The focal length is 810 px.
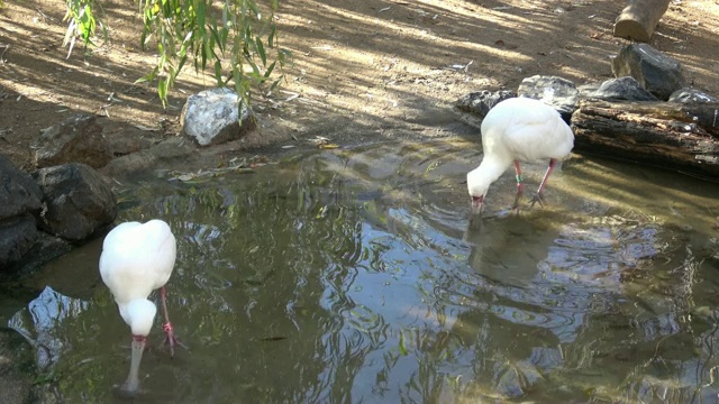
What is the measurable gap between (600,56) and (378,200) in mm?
4433

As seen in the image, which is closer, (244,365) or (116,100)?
(244,365)

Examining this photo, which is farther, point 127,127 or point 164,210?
point 127,127

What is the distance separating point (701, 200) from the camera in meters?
6.36

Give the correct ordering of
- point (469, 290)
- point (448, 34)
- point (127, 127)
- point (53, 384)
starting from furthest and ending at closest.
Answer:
point (448, 34)
point (127, 127)
point (469, 290)
point (53, 384)

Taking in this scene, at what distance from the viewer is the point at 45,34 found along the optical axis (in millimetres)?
8656

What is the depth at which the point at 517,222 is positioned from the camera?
6.05m

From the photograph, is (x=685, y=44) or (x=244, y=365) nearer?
(x=244, y=365)

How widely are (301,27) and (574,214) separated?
4.66 m

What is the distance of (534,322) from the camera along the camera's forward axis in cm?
477

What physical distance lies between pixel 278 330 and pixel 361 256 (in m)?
1.00

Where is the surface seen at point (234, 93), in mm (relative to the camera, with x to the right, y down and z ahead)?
(-1124, -973, 7309)

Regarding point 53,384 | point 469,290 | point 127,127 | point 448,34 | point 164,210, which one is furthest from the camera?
point 448,34

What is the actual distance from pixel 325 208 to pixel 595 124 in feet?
8.10

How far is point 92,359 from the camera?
14.5 feet

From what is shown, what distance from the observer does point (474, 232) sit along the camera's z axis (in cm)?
586

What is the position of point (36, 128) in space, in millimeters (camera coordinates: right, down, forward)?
(-2770, -631, 6984)

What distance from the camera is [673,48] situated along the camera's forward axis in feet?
32.5

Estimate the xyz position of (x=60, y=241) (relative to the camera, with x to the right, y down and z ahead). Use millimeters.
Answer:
(-2006, 267, 5457)

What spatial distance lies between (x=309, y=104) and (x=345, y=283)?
3151 mm

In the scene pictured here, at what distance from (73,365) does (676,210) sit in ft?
14.5

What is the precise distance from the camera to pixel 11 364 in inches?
170

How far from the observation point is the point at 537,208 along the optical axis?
6.26 m
